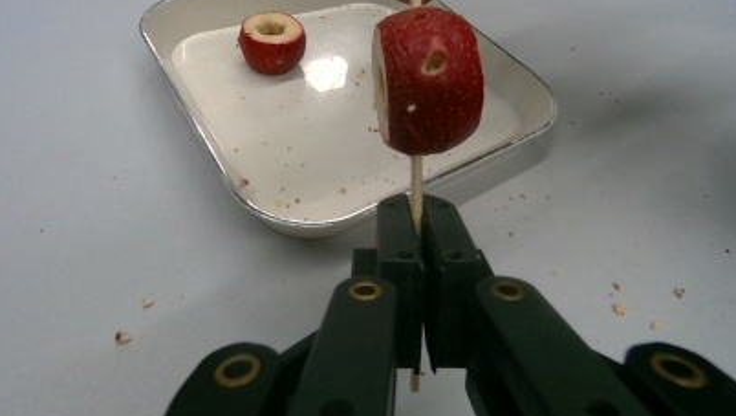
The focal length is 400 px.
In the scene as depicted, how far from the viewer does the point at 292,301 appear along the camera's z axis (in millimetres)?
126

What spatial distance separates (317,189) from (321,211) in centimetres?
1.0

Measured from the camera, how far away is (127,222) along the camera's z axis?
13.4cm

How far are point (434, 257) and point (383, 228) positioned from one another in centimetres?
1.4

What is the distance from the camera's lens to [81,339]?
0.111 m

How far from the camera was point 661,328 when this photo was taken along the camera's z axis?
13.7 centimetres

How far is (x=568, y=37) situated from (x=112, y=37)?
10.48 inches

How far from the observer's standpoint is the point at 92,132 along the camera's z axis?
155 mm

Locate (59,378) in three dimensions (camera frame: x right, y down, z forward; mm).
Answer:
(-81, 45, 104)

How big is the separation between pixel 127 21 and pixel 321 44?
0.327 ft

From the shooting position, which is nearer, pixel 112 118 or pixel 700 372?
pixel 700 372

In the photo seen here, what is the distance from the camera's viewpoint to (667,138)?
205mm

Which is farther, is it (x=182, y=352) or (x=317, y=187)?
(x=317, y=187)

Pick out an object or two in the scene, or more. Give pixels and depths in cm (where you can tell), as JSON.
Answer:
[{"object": "thin wooden skewer", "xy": [416, 182], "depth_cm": 8.9}, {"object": "tray", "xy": [209, 131]}]

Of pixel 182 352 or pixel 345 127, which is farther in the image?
pixel 345 127

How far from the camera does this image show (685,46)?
27.4cm

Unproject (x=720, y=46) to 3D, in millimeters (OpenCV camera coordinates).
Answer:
(251, -115, 279)

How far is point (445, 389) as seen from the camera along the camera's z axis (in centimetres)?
11.0
